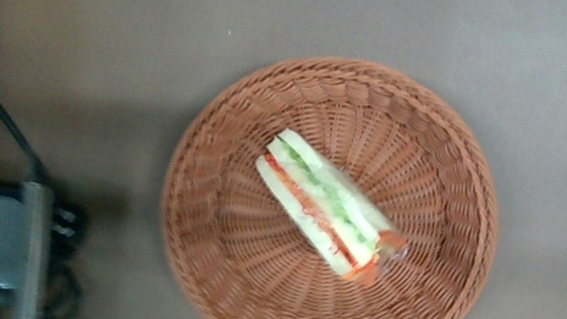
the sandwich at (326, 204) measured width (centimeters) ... 6
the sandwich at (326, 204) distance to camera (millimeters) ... 360
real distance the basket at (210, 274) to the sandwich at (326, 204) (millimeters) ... 162
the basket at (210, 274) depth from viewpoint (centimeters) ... 45
